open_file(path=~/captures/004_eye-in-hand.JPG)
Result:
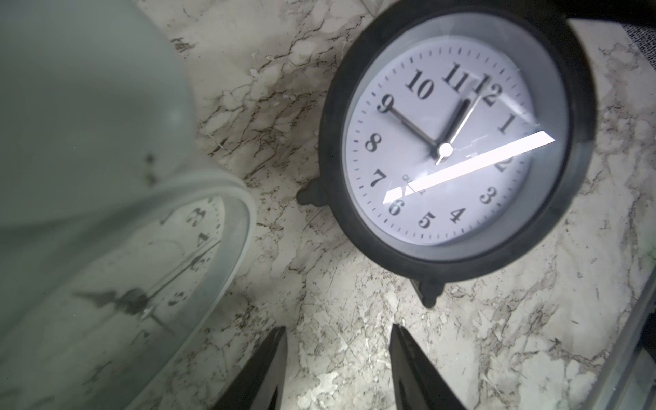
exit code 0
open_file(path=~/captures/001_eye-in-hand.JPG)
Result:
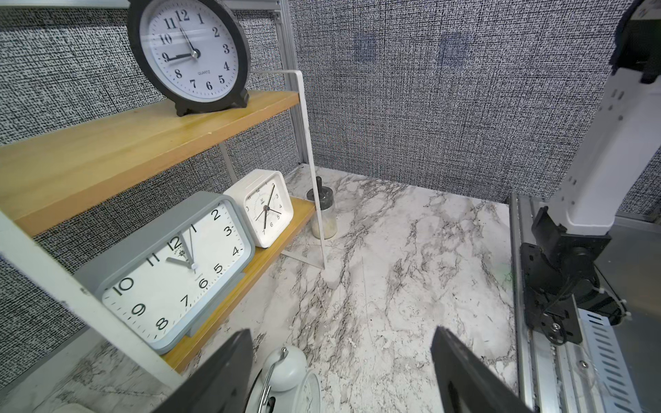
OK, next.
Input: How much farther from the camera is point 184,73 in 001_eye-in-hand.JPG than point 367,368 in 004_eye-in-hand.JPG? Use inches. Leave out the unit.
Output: 4.4
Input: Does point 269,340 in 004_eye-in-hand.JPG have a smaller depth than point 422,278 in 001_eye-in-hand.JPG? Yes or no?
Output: Yes
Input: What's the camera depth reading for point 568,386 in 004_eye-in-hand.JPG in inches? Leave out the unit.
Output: 7.1
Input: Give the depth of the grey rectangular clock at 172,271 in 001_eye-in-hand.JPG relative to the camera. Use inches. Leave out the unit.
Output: 9.3
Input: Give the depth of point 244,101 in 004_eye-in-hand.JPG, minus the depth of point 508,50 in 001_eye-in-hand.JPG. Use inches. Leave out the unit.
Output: -14.3
